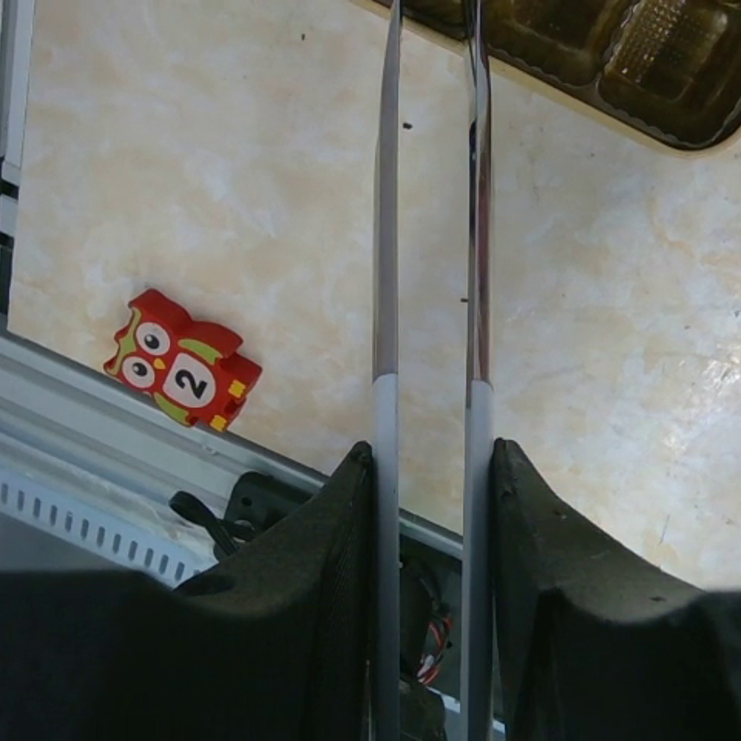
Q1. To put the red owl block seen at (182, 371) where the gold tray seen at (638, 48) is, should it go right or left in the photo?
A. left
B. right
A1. B

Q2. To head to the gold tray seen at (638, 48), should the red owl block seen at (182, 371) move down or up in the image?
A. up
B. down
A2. A

